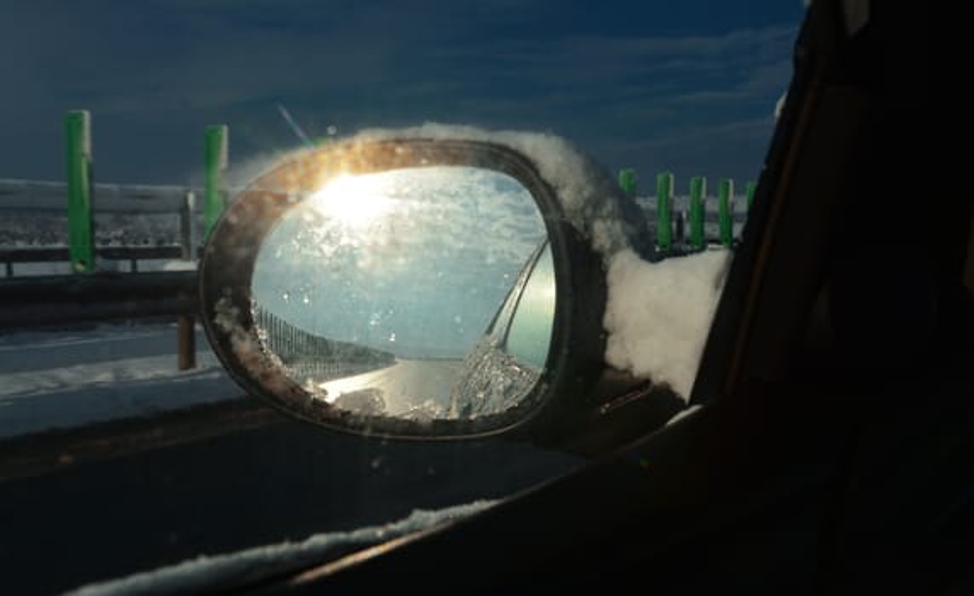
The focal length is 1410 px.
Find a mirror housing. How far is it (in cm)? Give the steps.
Location: (571, 263)
Edge pixels: (200, 269), (649, 256)
Apparent size = sqrt((649 - 200)**2 + (269 - 256)**2) = 449 px
Actual size ~ 20.4 cm
Depth = focal length * actual size / apparent size = 1410 * 20.4 / 449 = 64.1 cm
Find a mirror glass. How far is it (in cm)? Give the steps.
Location: (409, 292)
Edge pixels: (252, 292), (552, 292)
Apparent size = 552 - 252 = 300 px
Actual size ~ 17.0 cm
Depth = focal length * actual size / apparent size = 1410 * 17.0 / 300 = 79.9 cm
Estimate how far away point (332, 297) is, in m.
0.852
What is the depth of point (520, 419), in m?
0.638
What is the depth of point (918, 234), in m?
0.548
